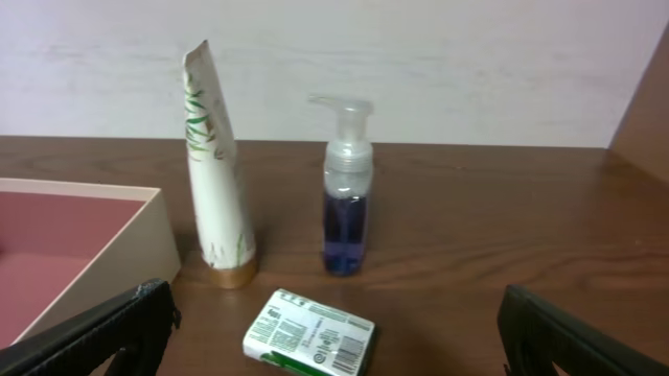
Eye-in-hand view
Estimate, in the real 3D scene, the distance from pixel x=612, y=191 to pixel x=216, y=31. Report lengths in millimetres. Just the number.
642

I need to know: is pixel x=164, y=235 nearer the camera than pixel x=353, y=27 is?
Yes

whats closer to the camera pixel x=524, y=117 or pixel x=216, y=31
pixel x=216, y=31

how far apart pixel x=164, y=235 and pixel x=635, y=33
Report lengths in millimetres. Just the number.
725

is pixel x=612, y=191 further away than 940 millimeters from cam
No

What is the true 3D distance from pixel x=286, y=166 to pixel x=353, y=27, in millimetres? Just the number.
237

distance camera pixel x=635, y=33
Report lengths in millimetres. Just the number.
530

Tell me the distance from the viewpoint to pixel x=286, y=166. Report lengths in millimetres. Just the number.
530

